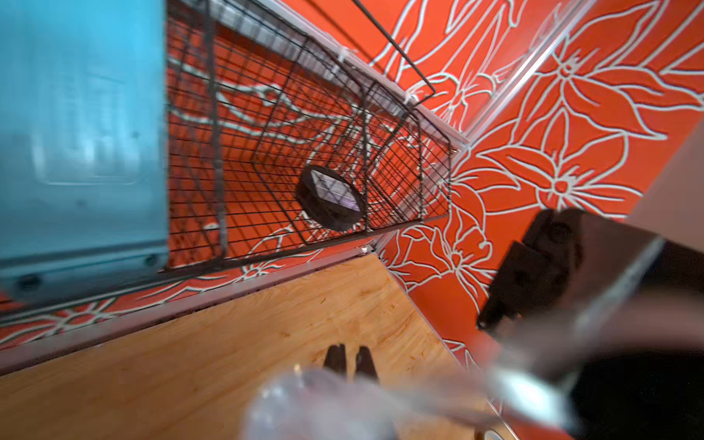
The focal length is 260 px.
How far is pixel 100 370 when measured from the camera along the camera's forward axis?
30.3 cm

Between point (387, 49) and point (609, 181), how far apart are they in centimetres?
57.3

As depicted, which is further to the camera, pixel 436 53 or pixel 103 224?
pixel 436 53

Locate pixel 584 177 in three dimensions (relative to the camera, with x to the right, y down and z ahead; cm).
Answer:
(52.0, -9.0, 57.9)

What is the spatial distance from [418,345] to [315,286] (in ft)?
0.96

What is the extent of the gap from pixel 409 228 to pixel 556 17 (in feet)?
1.90

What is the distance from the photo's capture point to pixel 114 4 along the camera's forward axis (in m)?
0.10

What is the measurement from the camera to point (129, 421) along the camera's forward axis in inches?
11.42

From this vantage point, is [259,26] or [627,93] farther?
[627,93]

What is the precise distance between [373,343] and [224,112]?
1.632 feet

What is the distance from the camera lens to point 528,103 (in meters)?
0.63

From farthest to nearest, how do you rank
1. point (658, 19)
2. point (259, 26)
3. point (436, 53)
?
point (658, 19), point (436, 53), point (259, 26)

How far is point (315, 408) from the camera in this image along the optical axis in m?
0.07

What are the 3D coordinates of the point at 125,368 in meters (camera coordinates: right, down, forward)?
(-0.267, 0.164, 0.317)

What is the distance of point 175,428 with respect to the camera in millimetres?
307

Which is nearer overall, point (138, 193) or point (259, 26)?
point (138, 193)

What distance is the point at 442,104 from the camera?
515 mm

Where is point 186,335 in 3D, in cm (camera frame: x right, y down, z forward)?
(-23.2, 15.1, 37.4)

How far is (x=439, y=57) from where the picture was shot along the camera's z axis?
40.4 cm

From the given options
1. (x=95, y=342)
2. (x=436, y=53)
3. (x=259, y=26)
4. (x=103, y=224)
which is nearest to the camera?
(x=103, y=224)

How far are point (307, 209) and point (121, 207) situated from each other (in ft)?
0.55

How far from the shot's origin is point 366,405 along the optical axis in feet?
0.23

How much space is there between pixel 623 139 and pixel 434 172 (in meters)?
0.39
